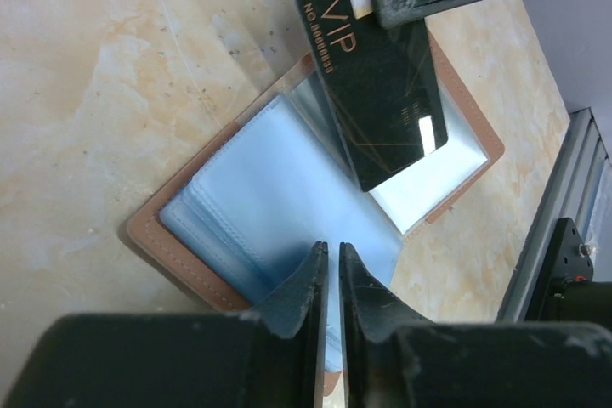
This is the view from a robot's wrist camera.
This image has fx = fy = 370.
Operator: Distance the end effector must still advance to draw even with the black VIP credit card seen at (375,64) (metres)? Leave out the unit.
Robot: 0.06
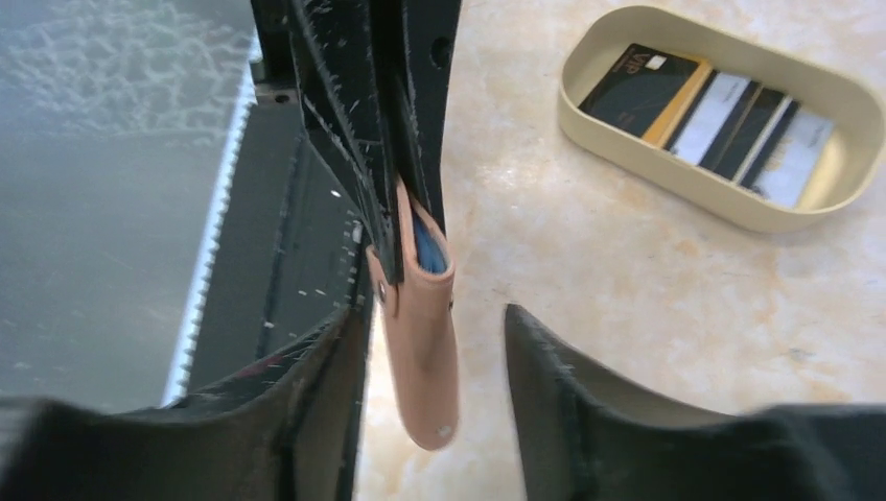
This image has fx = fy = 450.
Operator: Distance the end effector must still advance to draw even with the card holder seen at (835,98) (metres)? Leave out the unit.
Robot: 0.17
